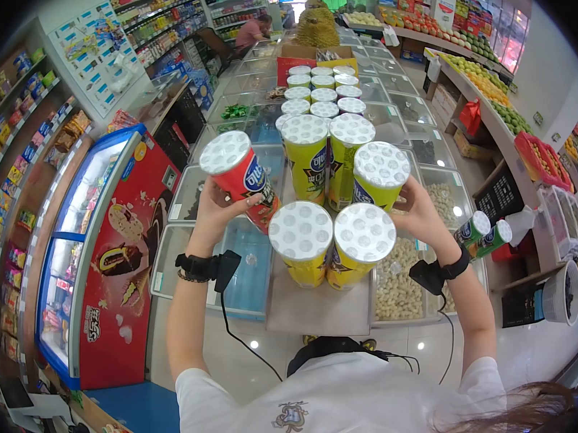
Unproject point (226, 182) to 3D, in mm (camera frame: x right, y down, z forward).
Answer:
(-83, -45, 285)

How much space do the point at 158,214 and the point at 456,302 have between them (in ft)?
5.808

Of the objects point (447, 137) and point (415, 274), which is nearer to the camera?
point (415, 274)

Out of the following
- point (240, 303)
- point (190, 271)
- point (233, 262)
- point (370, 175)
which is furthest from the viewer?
point (240, 303)

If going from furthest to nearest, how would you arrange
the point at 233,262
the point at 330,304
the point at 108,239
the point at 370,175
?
the point at 108,239, the point at 330,304, the point at 233,262, the point at 370,175

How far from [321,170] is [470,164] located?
2.412 m

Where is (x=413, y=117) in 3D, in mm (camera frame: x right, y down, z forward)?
(734, -606, 1077)

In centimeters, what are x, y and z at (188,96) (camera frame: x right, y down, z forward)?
(-98.3, -121.1, 180.6)

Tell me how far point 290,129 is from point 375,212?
18.0cm

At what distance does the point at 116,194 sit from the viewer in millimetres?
1063

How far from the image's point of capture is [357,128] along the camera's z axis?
1.018 ft

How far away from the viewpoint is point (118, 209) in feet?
3.536

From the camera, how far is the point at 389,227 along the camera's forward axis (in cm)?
23.2

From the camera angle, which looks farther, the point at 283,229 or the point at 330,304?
the point at 330,304

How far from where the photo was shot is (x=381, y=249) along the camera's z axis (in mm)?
223

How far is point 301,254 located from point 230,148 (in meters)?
0.155

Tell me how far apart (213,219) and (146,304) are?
1453 mm

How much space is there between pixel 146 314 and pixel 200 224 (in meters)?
1.439

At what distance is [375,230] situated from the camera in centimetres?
23.3

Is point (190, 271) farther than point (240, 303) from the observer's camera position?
No

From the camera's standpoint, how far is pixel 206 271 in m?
0.322

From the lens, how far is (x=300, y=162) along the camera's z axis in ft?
1.158

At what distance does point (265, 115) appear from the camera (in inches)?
40.60
